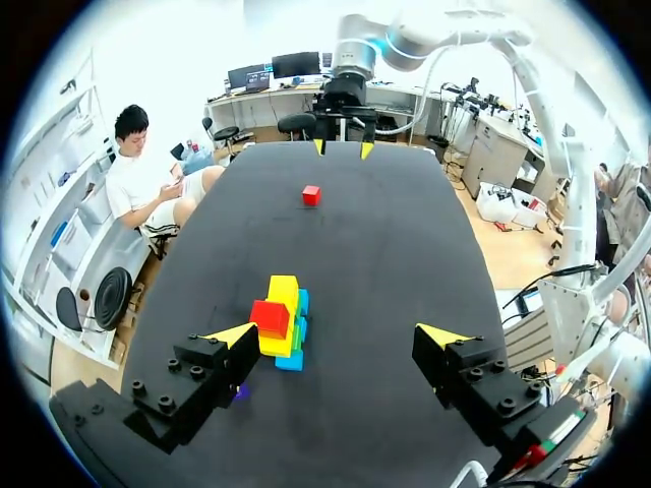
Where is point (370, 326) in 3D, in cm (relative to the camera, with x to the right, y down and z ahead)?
(5.2, 11.4, 29.6)

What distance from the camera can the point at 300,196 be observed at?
482 millimetres

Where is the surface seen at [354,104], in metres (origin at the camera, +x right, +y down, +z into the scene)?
(0.038, -0.287, 0.354)

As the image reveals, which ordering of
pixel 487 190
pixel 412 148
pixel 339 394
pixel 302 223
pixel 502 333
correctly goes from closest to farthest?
1. pixel 339 394
2. pixel 502 333
3. pixel 302 223
4. pixel 412 148
5. pixel 487 190

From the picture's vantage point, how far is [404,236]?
0.41 meters

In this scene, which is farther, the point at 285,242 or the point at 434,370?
the point at 285,242

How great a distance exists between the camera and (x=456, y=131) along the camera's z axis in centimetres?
204.0

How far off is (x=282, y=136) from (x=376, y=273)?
2.78m

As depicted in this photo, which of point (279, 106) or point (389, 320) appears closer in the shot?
point (389, 320)

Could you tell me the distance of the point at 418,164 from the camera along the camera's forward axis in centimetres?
59.4

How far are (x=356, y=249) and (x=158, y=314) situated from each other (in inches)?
15.96

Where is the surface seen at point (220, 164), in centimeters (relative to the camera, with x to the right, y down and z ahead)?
(-136.5, -100.4, 213.3)

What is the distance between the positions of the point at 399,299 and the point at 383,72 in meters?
2.89

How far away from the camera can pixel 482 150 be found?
1.48 m

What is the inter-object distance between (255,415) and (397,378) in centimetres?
20.1

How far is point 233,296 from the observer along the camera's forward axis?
0.32m

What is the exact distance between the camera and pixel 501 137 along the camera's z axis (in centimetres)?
119.3

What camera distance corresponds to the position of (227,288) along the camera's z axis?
33.3 cm

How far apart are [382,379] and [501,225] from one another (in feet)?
6.56

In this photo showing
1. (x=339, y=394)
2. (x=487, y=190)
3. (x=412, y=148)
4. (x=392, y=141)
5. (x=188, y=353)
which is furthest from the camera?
(x=392, y=141)

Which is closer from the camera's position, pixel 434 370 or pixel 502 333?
pixel 434 370

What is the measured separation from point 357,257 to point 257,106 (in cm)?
323.1

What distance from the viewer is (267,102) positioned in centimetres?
244.7
